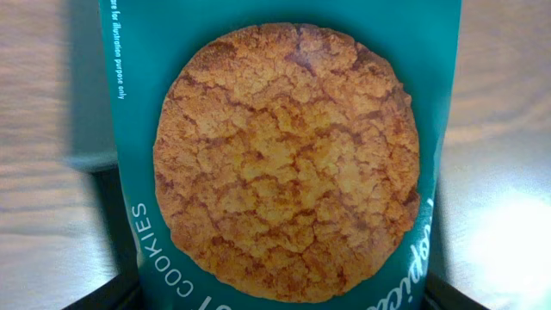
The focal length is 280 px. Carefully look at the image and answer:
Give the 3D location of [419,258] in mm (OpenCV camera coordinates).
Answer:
(35, 26, 69)

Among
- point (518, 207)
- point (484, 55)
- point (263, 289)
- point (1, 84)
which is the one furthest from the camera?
point (518, 207)

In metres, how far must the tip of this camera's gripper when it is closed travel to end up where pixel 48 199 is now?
0.187

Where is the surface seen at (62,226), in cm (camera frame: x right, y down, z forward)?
(-15.4, 5.1, 19.7)

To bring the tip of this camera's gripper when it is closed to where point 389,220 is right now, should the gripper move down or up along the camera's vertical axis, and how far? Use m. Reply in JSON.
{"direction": "up", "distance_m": 0.017}

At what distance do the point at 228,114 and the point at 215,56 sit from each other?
16 millimetres

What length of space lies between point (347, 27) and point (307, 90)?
0.020m

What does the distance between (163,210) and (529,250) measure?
39.7 centimetres

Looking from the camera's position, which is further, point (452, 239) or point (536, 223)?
point (536, 223)

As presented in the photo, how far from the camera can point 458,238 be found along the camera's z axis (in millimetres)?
281

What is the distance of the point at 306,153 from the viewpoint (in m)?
0.069

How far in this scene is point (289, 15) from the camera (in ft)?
0.239

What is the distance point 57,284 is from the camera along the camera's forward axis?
0.200 m

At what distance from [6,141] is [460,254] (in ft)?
1.302

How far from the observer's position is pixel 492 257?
294mm

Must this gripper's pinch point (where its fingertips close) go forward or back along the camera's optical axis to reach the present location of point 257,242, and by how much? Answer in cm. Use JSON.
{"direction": "back", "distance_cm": 2.7}

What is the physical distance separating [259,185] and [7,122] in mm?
212

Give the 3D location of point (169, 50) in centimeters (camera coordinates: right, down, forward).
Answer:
(-2.9, -2.8, 7.3)

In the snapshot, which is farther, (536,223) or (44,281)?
(536,223)

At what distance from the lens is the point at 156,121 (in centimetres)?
7.3

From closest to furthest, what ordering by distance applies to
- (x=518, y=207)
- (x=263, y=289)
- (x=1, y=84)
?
(x=263, y=289), (x=1, y=84), (x=518, y=207)

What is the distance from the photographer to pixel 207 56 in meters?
0.073

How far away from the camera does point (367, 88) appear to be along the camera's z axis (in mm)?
71

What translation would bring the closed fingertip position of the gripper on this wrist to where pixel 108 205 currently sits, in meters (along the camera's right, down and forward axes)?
(-0.123, 0.003, 0.108)

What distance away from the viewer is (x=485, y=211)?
28.6 centimetres

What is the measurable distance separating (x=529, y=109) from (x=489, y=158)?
0.069 meters

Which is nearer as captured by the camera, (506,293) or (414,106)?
(414,106)
